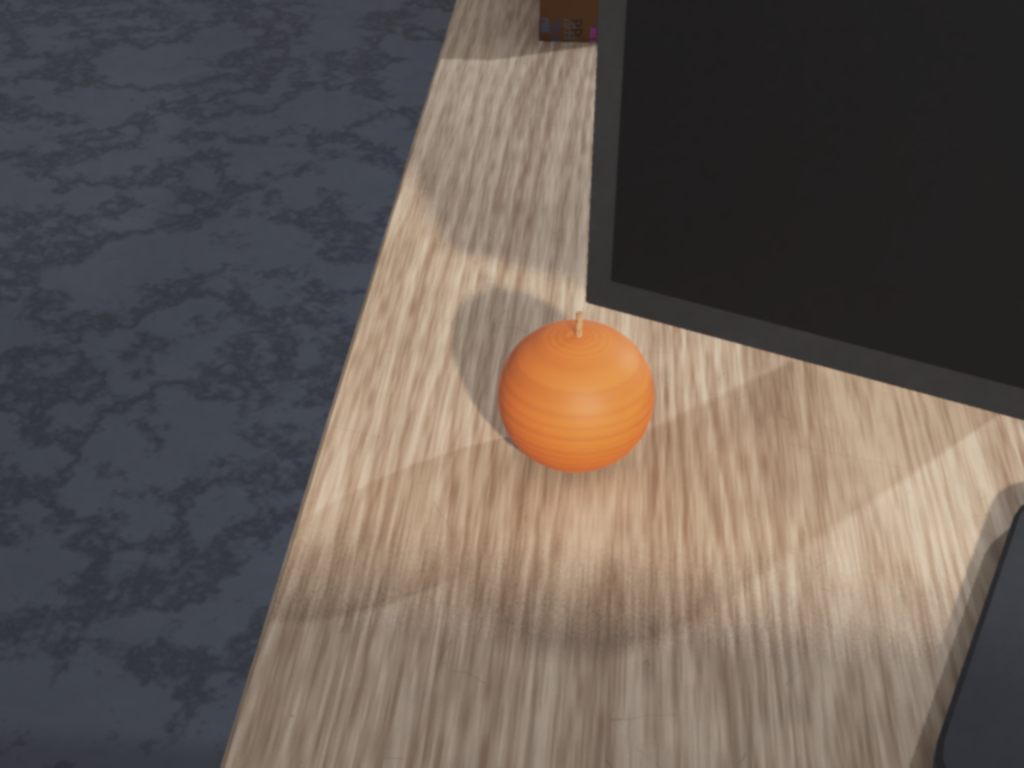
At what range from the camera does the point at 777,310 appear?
469 mm

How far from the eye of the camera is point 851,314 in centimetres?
45.8

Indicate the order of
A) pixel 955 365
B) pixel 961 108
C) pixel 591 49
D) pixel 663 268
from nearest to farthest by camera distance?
pixel 961 108 < pixel 955 365 < pixel 663 268 < pixel 591 49

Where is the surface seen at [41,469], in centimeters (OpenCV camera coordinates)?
(-56.1, 10.2, 178.6)

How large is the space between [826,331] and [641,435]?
0.381ft

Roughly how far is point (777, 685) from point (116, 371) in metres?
1.588

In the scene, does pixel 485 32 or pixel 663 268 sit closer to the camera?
pixel 663 268

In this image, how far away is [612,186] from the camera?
0.473m

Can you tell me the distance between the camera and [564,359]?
54.7 centimetres

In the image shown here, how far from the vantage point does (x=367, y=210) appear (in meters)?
2.312

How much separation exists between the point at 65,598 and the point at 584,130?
101.2 centimetres

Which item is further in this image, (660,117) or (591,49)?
(591,49)

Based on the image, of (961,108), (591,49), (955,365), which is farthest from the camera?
(591,49)

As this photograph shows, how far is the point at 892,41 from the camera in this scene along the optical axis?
0.407 metres

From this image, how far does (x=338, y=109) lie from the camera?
2605 mm

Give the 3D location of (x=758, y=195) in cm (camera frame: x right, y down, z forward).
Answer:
(7.4, -5.7, 45.1)

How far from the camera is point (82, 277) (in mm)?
2143

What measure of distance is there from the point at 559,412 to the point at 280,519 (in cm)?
121.5

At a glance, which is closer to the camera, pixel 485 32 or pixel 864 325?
pixel 864 325

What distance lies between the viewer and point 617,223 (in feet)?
1.572

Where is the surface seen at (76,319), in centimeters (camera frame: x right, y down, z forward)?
(-59.7, -8.8, 205.3)

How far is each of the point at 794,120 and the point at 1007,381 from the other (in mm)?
101

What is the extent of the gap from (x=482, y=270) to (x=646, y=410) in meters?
0.168
